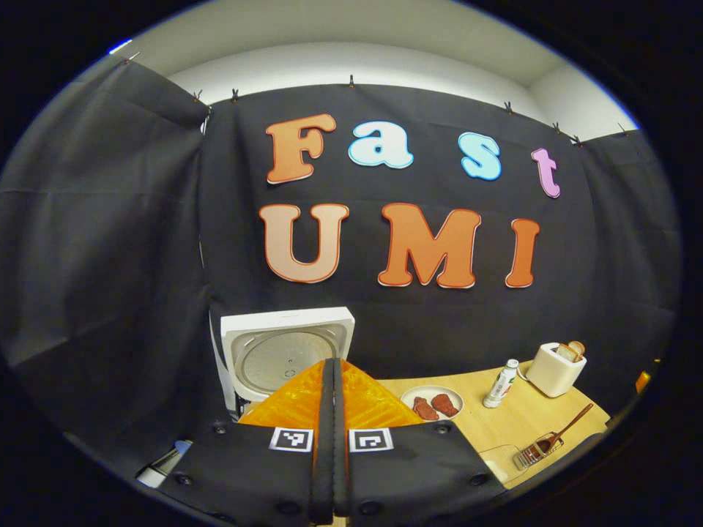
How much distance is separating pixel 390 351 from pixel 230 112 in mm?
1403

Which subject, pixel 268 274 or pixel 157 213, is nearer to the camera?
pixel 157 213

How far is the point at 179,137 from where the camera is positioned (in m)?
0.626

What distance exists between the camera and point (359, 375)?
121mm

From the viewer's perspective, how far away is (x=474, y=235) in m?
0.779

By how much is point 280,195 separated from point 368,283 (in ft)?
1.621

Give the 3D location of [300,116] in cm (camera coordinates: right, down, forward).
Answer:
(-19.5, -69.7, 77.4)

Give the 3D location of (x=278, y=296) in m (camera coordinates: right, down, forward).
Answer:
(-0.282, 0.144, 0.869)

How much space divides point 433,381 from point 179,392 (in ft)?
3.222

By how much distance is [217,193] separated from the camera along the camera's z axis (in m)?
0.819

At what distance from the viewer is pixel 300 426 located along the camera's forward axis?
0.229 ft

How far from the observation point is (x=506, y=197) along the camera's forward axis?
0.753 metres

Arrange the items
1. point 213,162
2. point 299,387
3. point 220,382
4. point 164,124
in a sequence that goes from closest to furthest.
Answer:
point 299,387 < point 164,124 < point 213,162 < point 220,382

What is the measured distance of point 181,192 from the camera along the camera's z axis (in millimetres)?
703

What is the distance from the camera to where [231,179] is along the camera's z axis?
0.819 m

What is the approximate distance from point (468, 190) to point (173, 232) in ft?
3.646
